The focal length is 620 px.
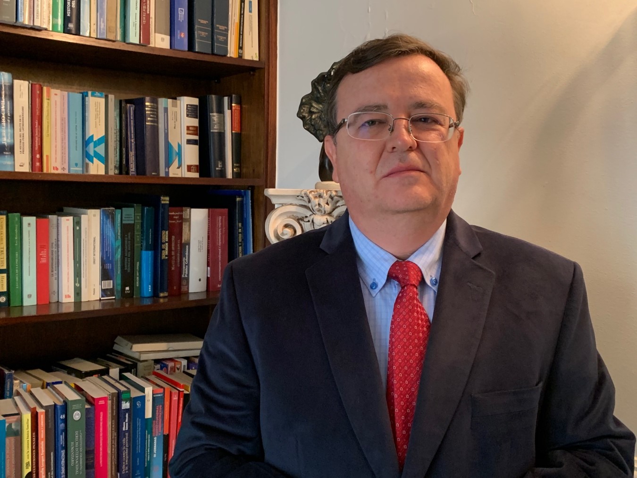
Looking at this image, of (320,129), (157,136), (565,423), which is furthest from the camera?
(157,136)

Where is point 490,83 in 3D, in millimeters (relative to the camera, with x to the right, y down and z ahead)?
(491, -442, 1759)

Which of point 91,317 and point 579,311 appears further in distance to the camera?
point 91,317

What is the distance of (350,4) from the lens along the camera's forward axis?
2172mm

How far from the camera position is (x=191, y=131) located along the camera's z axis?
229 cm

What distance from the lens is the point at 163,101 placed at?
2221mm

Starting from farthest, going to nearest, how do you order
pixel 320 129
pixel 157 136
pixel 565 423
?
pixel 157 136, pixel 320 129, pixel 565 423

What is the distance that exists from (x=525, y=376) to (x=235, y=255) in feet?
4.85

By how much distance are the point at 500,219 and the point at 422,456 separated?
0.92 meters

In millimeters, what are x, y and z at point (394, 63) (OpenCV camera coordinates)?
(148, -342, 1202)

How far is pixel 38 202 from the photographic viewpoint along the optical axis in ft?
7.30

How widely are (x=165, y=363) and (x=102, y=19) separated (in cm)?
120

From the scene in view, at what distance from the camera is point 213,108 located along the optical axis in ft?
7.66

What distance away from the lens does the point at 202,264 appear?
2.31 meters

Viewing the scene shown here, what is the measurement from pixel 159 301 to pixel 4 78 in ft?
2.81

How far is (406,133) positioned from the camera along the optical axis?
1.16 metres

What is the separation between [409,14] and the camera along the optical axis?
1.98m

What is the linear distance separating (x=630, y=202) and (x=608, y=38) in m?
0.40

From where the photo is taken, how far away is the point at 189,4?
2.21 metres

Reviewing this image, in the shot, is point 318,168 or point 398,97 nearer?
point 398,97

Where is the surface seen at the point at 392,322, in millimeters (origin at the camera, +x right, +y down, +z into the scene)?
(136, 152, 1134)

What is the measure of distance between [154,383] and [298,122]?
1080mm

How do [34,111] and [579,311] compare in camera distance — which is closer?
[579,311]
